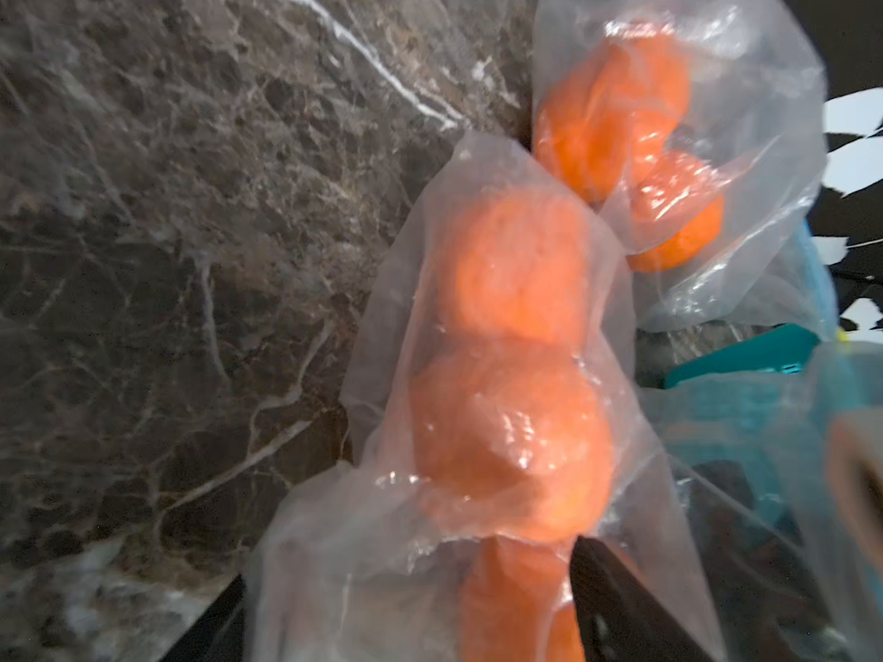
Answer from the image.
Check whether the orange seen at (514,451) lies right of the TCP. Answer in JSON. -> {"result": true}
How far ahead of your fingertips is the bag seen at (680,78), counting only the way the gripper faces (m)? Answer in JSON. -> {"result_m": 0.191}
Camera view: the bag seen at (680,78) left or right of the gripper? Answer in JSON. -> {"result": "right"}
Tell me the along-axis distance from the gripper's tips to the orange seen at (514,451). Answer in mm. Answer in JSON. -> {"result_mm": 24}
